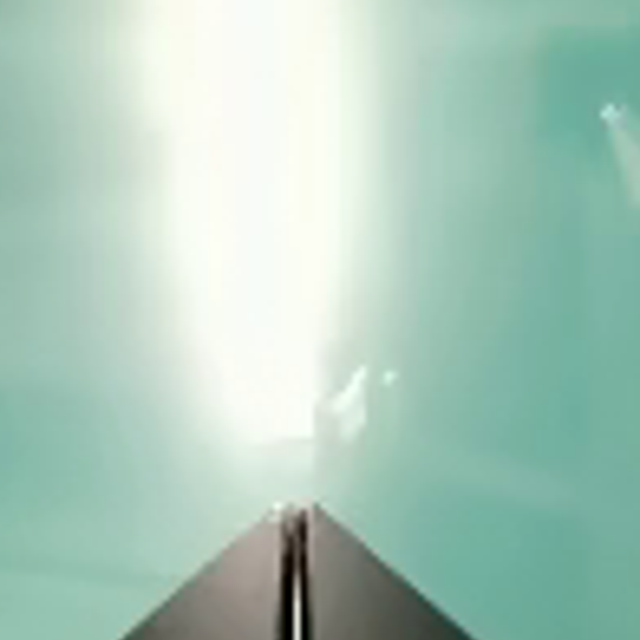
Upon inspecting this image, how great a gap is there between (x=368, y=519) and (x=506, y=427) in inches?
1.38

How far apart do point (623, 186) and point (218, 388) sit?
9.0 centimetres

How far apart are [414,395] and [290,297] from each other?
3.1 centimetres

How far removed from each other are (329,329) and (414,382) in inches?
0.77

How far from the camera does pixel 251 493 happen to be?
311mm

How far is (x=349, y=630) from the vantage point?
131 mm

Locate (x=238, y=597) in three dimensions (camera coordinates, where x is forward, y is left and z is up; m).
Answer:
(0.137, 0.008, -0.025)

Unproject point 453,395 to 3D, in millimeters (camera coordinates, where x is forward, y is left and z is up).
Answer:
(294, -26, -15)

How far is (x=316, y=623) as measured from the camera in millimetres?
138

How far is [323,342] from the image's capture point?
0.30 m

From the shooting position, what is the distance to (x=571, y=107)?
27.1cm

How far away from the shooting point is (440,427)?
29.7 centimetres

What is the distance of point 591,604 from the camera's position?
30.1 cm

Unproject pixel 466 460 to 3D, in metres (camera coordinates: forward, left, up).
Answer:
(0.298, -0.029, -0.028)

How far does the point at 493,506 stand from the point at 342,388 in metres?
0.04

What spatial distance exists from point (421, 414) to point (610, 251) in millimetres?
49

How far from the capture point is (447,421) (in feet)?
0.97

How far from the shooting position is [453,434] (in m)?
0.30
